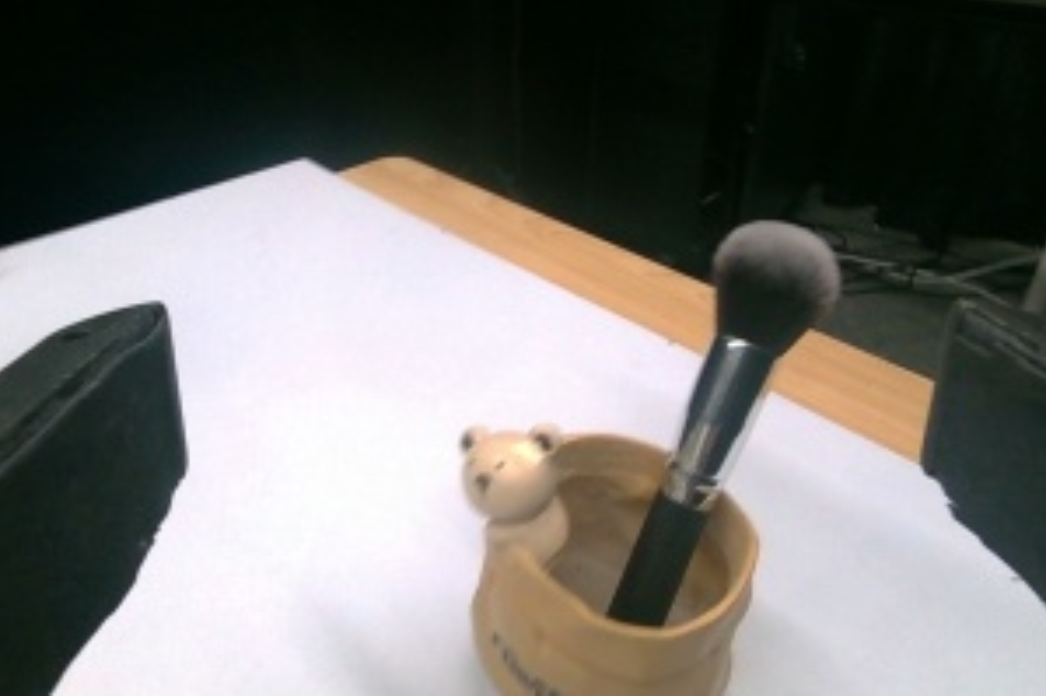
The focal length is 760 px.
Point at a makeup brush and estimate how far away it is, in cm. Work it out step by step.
Pixel: (774, 260)
Edge pixels: (692, 558), (791, 226)
Apparent span = sqrt((791 - 692)**2 + (558 - 226)**2) = 346 px
True span ~ 10.1 cm
Distance = focal length * true span / apparent span = 760 * 10.1 / 346 = 22.2 cm
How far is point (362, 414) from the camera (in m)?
0.39
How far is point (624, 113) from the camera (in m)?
1.59
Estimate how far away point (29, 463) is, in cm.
6.1
